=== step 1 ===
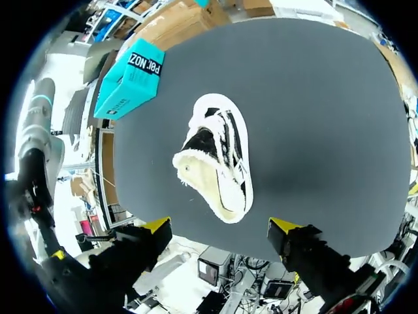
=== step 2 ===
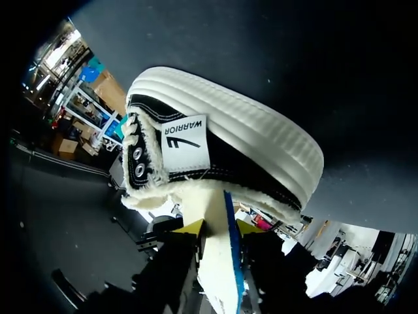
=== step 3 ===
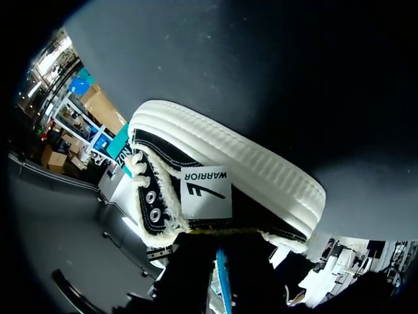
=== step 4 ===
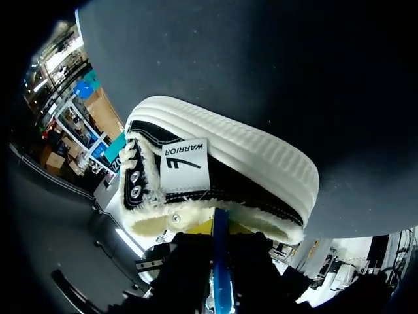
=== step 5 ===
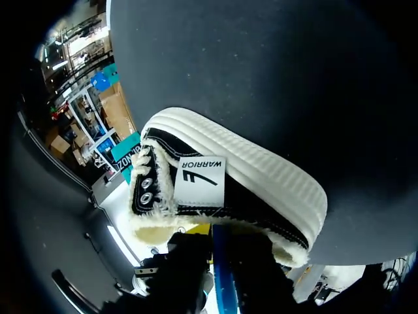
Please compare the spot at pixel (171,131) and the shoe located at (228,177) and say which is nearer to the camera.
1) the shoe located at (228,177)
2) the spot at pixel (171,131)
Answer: 1
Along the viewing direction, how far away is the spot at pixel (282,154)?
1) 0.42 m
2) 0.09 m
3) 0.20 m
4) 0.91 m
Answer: 2
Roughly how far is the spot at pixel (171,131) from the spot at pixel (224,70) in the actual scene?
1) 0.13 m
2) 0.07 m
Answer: 2
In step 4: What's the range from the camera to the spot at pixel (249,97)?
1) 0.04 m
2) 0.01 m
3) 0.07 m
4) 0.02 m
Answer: 3
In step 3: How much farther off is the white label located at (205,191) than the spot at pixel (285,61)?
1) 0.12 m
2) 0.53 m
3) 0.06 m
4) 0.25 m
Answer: 3
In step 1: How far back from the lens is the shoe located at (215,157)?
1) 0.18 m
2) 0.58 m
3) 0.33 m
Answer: 1
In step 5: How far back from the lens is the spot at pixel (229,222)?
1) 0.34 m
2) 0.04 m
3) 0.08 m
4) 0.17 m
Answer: 3
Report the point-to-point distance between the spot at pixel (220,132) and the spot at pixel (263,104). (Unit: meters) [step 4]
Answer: 0.04 m.
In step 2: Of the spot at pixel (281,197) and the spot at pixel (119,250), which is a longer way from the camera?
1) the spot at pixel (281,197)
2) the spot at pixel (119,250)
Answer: 2
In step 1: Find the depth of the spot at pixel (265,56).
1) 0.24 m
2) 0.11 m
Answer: 1
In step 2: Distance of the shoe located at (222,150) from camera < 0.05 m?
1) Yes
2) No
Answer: 2
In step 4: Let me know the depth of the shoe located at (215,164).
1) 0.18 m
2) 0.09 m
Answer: 2
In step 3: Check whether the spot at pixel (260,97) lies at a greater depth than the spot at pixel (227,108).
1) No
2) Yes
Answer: 1
